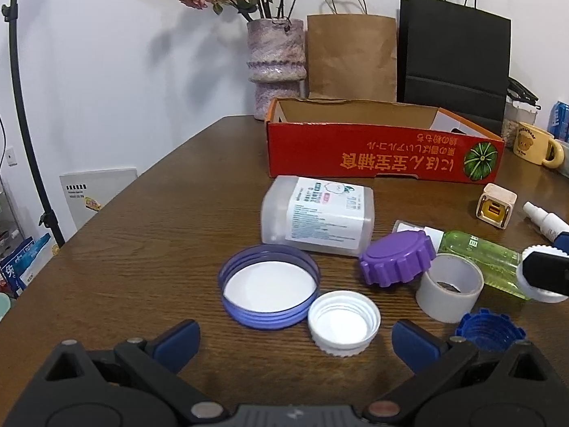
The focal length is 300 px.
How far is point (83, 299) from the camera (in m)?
0.195
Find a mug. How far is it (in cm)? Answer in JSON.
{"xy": [534, 142], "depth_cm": 48.7}
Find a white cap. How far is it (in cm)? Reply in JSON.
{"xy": [343, 320], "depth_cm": 16.9}
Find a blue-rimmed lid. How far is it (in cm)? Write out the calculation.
Pixel: (268, 285)
Edge pixels: (220, 287), (318, 287)
Size in the image = 318 - 220 = 98 px
Physical size ≈ 6.7 cm
Distance = focal length · physical size / size in the image = 300 · 6.7 / 98 = 20.5 cm
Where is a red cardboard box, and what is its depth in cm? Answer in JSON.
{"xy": [327, 138], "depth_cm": 33.5}
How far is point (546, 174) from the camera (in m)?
0.459
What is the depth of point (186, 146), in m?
0.500
